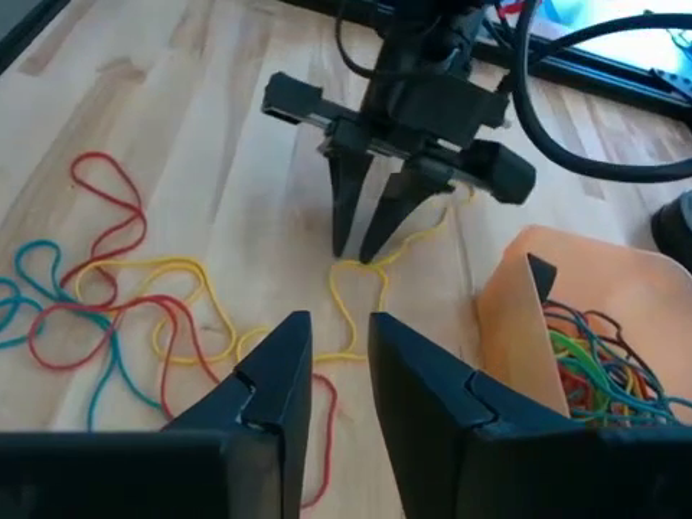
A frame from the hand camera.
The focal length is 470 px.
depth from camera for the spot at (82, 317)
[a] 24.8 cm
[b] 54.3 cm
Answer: a
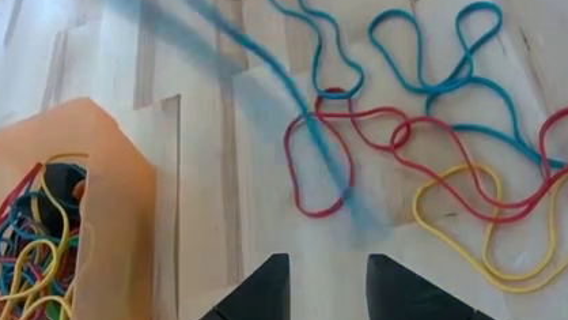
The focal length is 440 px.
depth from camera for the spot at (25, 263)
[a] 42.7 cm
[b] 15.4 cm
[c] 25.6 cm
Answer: c
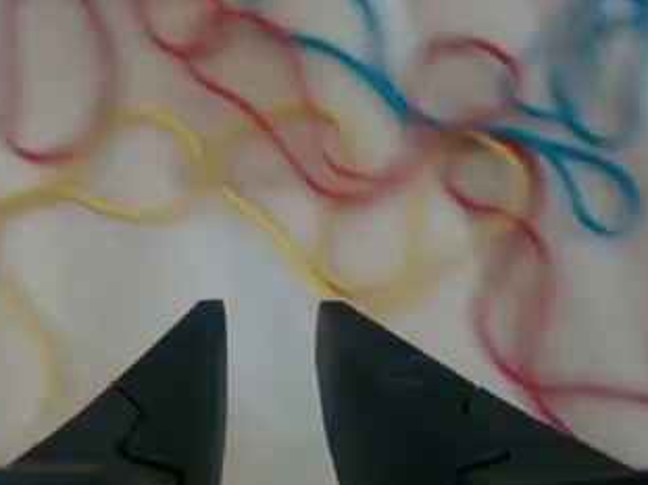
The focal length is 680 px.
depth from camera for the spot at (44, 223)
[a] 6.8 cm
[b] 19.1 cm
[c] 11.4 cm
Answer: b
